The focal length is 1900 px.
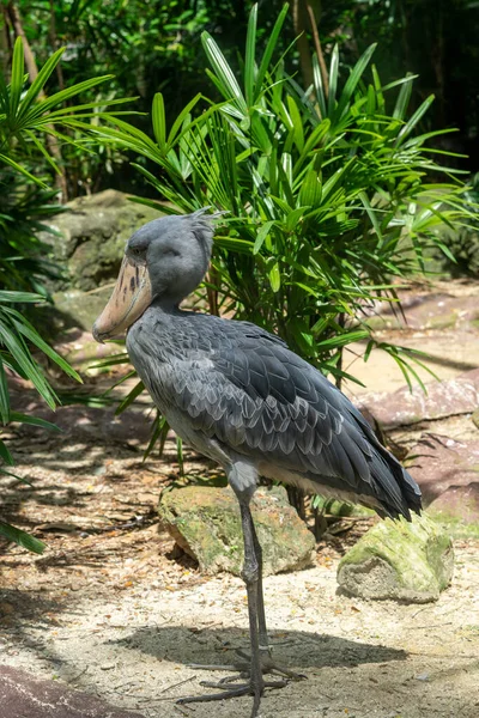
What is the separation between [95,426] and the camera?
1170 centimetres

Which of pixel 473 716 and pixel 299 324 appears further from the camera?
pixel 299 324

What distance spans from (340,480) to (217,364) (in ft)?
2.04

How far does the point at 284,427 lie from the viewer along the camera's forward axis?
19.6 ft

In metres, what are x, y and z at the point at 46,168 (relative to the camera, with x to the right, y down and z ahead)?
(-1.97, -1.94, 19.30)

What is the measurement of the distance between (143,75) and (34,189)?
8.86 meters

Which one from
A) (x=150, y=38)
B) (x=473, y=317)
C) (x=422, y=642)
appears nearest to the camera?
(x=422, y=642)

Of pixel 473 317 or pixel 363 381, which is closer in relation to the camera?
pixel 363 381

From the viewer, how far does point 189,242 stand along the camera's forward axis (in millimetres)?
5937

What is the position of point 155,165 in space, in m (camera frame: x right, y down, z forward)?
(-1.02, -2.34, 22.91)

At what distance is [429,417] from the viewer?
1141 cm

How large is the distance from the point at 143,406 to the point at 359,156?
4.28m

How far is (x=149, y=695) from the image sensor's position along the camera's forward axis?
5723 millimetres

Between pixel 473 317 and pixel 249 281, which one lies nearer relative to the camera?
pixel 249 281

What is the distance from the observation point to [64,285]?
54.8 feet

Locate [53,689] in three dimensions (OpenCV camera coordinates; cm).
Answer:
(-51, 90, 514)

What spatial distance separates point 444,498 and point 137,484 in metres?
2.18

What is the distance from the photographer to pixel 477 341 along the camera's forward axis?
15422mm

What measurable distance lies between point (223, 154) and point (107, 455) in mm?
3594

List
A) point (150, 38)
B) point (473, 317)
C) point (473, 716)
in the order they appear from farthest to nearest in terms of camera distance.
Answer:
point (150, 38)
point (473, 317)
point (473, 716)

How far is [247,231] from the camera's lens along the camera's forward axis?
7.79 m

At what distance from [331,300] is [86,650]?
2.57 metres

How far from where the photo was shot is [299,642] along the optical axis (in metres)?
6.61
